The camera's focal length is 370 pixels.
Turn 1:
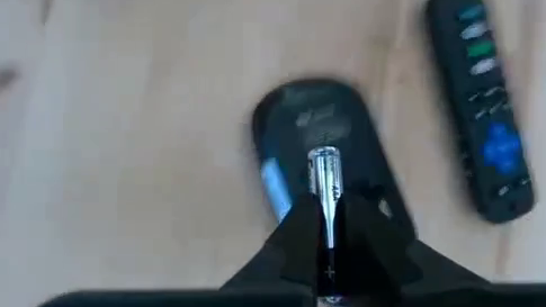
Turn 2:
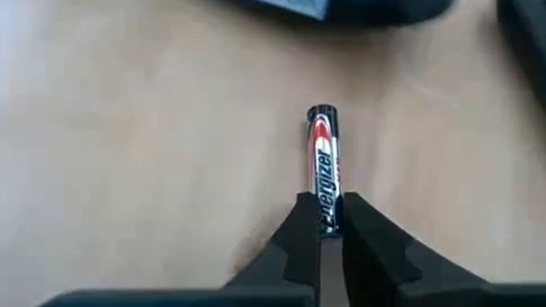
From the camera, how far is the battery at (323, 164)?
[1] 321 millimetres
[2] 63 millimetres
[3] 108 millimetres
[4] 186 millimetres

3

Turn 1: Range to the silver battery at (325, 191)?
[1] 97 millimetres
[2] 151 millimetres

1

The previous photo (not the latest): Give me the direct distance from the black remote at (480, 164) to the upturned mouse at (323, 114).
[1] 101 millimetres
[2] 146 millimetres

1

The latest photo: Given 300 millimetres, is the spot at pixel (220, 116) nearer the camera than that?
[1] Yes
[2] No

1

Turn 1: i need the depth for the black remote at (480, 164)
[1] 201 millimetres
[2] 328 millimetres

1

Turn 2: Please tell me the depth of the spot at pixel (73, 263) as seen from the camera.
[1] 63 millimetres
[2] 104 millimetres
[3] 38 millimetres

2

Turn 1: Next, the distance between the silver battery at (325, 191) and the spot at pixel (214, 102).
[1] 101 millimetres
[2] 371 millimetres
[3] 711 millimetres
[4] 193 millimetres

1

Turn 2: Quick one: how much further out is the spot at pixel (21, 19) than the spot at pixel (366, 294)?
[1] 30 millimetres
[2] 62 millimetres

2

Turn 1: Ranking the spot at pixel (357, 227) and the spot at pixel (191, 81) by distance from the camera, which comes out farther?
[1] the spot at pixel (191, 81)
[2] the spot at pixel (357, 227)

1

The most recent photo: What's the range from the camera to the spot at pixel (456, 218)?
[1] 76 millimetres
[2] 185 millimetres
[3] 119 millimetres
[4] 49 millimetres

3

